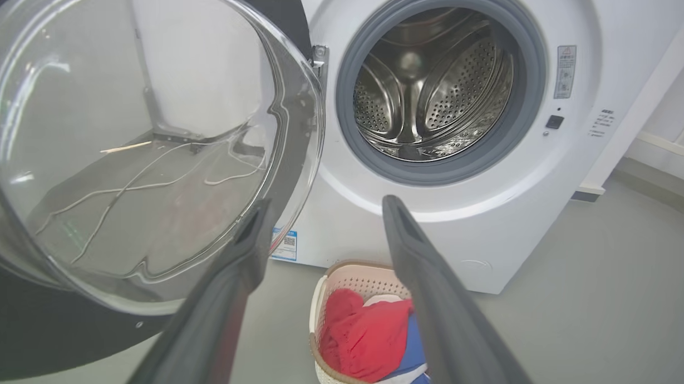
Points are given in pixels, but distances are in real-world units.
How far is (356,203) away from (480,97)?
0.537m

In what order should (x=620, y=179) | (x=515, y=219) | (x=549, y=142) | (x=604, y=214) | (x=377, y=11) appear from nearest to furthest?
(x=377, y=11) → (x=549, y=142) → (x=515, y=219) → (x=604, y=214) → (x=620, y=179)

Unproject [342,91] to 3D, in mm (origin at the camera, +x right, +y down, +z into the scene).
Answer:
(0, -174, 468)

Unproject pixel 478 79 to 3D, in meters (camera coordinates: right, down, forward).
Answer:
(0.398, -0.329, 0.784)

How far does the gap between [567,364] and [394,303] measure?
0.445 meters

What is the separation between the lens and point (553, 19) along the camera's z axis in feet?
1.212

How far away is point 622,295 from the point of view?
2.517 feet

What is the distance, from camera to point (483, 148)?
1.689ft

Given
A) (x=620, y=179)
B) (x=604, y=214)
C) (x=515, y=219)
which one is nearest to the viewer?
(x=515, y=219)

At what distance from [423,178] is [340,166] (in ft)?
0.549

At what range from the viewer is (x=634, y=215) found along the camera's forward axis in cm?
112.2

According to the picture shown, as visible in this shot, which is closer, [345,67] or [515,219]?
[345,67]

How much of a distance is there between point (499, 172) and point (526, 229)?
150mm

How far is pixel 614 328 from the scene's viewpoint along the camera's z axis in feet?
2.234

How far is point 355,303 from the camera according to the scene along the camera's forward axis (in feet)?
1.984

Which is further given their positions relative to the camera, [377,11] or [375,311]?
[375,311]

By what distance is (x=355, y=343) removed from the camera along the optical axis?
0.486m

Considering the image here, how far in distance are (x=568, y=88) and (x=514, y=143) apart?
0.372 ft

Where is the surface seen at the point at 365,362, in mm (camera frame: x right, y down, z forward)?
(39, 289, 466)

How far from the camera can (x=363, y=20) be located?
1.330 feet

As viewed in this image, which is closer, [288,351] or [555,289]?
[288,351]

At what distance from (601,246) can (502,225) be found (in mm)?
705

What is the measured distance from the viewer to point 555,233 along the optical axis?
0.965m
